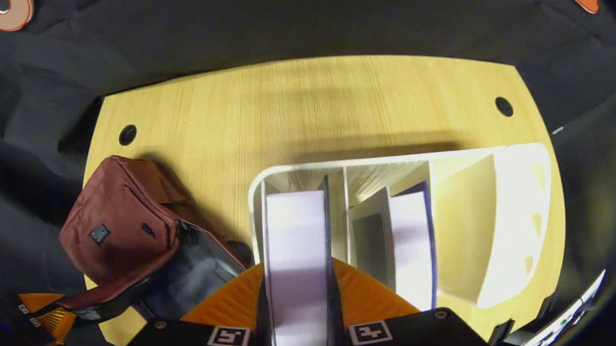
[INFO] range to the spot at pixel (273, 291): 115 mm.
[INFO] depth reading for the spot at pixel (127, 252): 290 mm.
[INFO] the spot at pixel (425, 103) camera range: 419 mm.
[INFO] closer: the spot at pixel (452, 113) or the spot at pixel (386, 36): The spot at pixel (386, 36).
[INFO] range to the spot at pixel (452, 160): 213 mm.
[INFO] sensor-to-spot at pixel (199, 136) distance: 420 mm.
